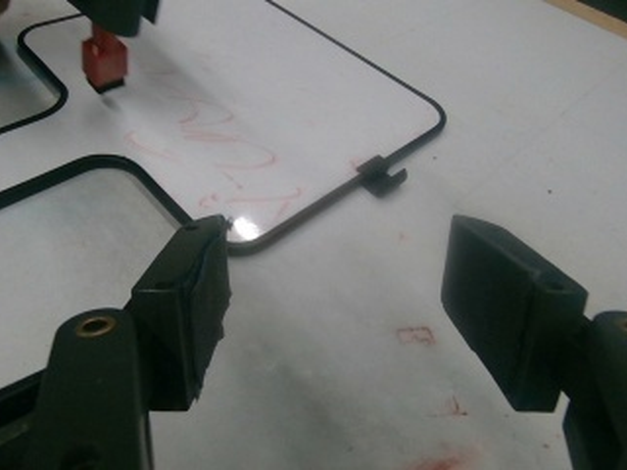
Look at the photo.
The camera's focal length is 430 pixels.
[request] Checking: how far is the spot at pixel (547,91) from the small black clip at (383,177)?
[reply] 161 millimetres.
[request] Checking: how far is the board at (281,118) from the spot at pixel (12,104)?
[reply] 131 millimetres.
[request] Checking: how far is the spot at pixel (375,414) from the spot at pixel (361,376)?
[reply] 13 millimetres.
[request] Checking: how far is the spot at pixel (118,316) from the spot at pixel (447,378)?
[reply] 117 millimetres.
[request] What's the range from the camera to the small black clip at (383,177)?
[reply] 203 millimetres.
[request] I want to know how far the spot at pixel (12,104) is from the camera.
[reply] 203 millimetres.
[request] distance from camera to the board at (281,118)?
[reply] 219 millimetres.
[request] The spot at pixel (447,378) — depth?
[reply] 149 millimetres.
